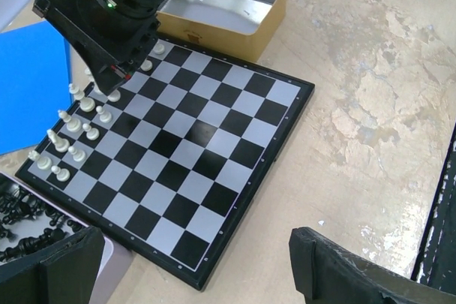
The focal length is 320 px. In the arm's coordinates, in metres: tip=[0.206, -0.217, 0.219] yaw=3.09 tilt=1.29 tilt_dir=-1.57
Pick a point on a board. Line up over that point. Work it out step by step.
Board: at (162, 185)
Going straight down, the gripper lands at: (241, 292)
Gap right in the image ≈ -0.085 m
Gap up in the image ≈ 0.117 m
Image right, in the arm's axes = (cos(yaw), sin(yaw)) = (cos(3.09), sin(3.09)) = (-0.999, 0.052)
Image up, in the arm's axes = (-sin(yaw), cos(yaw)) = (-0.052, -0.999)
Move = gap right · image right + gap up · image up = -0.085 · (-0.999, 0.052) + 0.117 · (-0.052, -0.999) = (0.079, -0.121) m
New position = tip + move = (0.206, -0.217) + (0.079, -0.121) = (0.285, -0.338) m
Distance to move = √(0.079² + (-0.121)²) = 0.145 m
Lined up to begin with (within 0.02 m)? 0.145 ≥ 0.02, so no
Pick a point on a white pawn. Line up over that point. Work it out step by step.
White pawn: at (61, 173)
Going straight down, the gripper lands at: (241, 292)
Gap right in the image ≈ -0.213 m
Gap up in the image ≈ 0.138 m
Image right, in the arm's axes = (cos(yaw), sin(yaw)) = (cos(3.09), sin(3.09)) = (-0.999, 0.052)
Image up, in the arm's axes = (-sin(yaw), cos(yaw)) = (-0.052, -0.999)
Move = gap right · image right + gap up · image up = -0.213 · (-0.999, 0.052) + 0.138 · (-0.052, -0.999) = (0.206, -0.149) m
New position = tip + move = (0.206, -0.217) + (0.206, -0.149) = (0.412, -0.366) m
Distance to move = √(0.206² + (-0.149)²) = 0.254 m
Lined up to begin with (within 0.02 m)? 0.254 ≥ 0.02, so no
